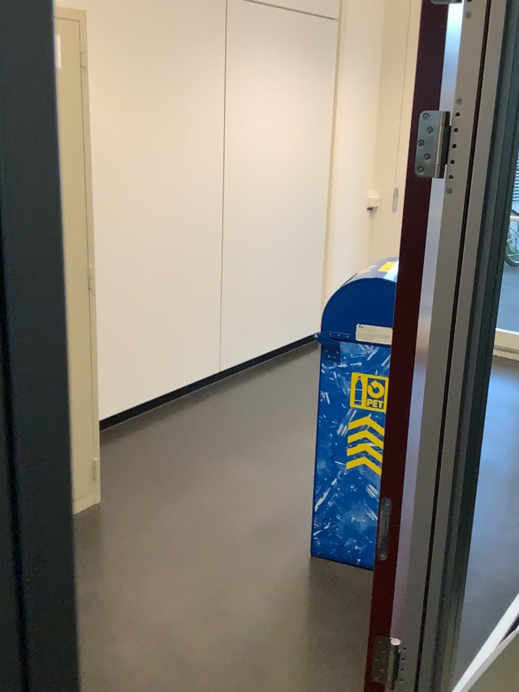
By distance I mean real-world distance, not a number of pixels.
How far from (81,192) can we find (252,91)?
1800mm

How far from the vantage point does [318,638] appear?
2.36 m

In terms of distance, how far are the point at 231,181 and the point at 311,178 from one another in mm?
838

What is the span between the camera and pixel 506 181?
1297mm

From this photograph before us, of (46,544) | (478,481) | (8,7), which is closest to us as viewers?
(8,7)

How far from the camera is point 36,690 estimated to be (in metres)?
0.65

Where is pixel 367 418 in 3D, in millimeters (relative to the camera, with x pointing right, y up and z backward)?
(366, -247, -2526)

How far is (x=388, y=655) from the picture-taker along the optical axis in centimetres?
167

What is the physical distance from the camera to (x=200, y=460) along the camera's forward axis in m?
3.48

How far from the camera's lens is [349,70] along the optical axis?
4761 millimetres

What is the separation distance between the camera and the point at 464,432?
141 cm

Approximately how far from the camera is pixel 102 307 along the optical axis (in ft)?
10.7

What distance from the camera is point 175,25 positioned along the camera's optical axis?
11.5 ft

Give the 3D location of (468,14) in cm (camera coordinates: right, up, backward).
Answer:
(36, 57, -123)

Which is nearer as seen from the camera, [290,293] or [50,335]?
[50,335]

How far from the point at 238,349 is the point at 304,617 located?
7.58 feet

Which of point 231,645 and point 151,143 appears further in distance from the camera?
point 151,143

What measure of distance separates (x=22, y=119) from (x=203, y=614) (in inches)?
86.0

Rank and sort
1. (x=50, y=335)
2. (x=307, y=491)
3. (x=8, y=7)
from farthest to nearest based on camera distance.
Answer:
(x=307, y=491), (x=50, y=335), (x=8, y=7)

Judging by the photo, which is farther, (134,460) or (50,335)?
(134,460)

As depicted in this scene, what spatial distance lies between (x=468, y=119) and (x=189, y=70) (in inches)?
105

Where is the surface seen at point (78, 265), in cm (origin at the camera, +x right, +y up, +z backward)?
(-64, 29, -264)

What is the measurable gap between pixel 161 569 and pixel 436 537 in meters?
1.41
